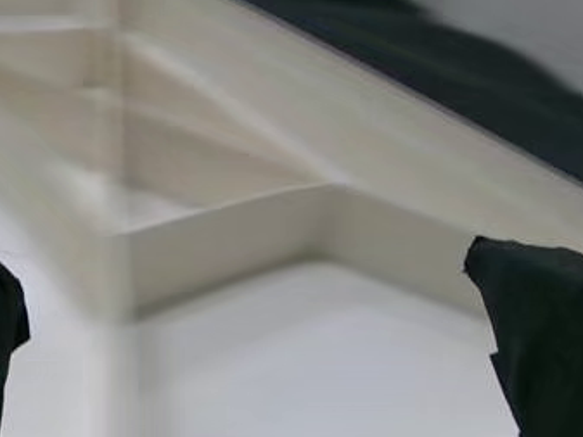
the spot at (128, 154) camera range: 11 in
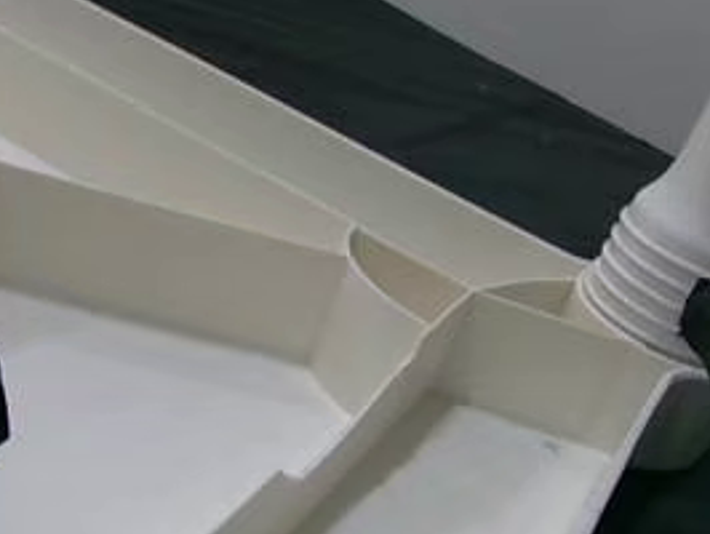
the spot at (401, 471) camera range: 11 in
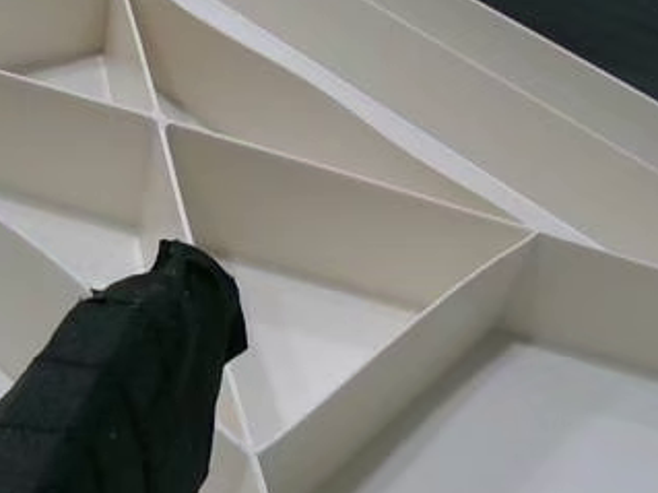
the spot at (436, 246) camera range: 9 in
